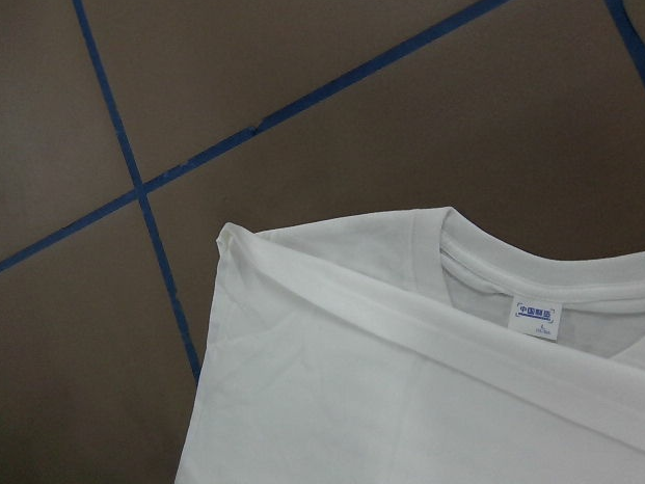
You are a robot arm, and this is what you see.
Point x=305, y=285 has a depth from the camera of 37.5 cm.
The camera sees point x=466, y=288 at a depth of 33.8 cm.
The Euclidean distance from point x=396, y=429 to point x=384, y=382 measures 3.5 cm.
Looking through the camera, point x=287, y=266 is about 38.0 cm away.
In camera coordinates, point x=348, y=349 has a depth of 36.5 cm.
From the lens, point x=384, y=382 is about 35.6 cm away.
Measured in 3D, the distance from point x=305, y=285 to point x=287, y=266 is 2.1 cm.
